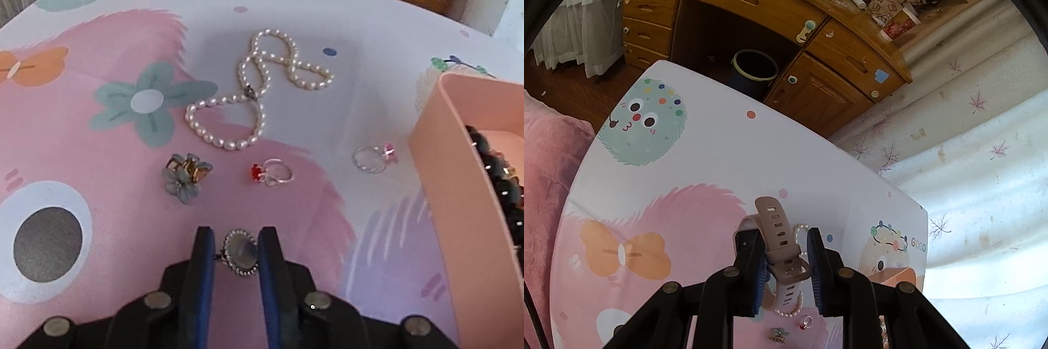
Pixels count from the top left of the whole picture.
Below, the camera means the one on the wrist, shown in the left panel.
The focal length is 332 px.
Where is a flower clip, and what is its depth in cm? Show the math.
Position in the image: (185, 177)
Opposite edges: (165, 165), (198, 184)
Size in the image = √((198 − 165)² + (184 − 165)²) = 38 px
Actual size ≈ 1.8 cm
Distance from the camera = focal length × actual size ÷ size in the image = 332 × 1.8 ÷ 38 = 15.7 cm
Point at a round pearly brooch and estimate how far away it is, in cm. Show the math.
Position in the image: (239, 254)
Opposite edges: (238, 228), (238, 275)
Size in the image = 275 − 228 = 47 px
Actual size ≈ 1.9 cm
Distance from the camera = focal length × actual size ÷ size in the image = 332 × 1.9 ÷ 47 = 13.4 cm
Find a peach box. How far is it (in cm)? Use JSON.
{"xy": [439, 114], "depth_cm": 14.2}
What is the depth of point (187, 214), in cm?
15.2
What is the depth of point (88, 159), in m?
0.171
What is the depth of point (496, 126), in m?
0.177
